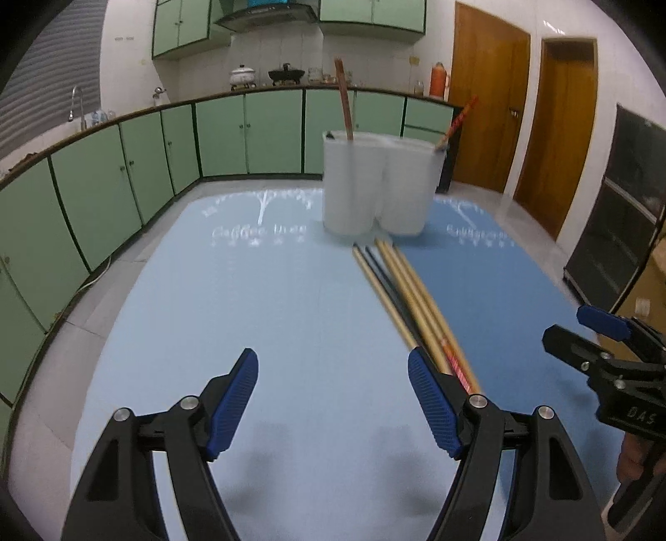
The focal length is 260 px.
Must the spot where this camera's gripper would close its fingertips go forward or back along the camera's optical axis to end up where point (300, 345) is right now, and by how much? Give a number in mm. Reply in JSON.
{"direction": "forward", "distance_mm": 67}

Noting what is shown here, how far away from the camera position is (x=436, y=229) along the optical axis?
0.356 m

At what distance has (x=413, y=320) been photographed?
0.220 metres

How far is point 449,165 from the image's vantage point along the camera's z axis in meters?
1.711

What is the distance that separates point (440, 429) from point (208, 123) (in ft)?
7.483

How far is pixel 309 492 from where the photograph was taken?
0.114m

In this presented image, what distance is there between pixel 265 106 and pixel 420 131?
1.168m

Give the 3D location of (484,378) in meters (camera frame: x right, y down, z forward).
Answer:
(0.127, 0.080, 0.175)

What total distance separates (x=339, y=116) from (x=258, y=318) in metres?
1.833

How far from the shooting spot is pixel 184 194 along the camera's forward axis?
172.3 cm

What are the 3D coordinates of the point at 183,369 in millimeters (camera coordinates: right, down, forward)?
(-118, 69, 169)

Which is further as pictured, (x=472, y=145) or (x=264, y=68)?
(x=472, y=145)

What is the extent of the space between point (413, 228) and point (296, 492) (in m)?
0.322

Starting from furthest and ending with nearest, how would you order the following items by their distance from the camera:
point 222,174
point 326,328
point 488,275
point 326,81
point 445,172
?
point 222,174
point 445,172
point 326,81
point 488,275
point 326,328

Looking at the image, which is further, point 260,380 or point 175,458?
point 260,380

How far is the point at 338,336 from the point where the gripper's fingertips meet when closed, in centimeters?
7.7

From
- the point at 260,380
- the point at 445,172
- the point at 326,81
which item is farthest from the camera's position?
the point at 445,172

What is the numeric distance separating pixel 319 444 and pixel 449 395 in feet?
0.333

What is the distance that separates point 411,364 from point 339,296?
0.134m

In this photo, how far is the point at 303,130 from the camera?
1.655 m

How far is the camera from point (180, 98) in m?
1.780

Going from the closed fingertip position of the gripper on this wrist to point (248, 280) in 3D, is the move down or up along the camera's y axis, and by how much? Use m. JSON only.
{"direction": "up", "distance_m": 0.037}

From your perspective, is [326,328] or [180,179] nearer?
[326,328]

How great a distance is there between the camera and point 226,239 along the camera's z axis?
12.06 inches

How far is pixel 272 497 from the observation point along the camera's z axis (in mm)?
109

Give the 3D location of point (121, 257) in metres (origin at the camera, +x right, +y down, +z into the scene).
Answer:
(-1.217, -0.145, 1.095)

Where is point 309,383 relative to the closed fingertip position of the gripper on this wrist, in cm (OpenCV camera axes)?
(-1.6, 3.7, 4.3)
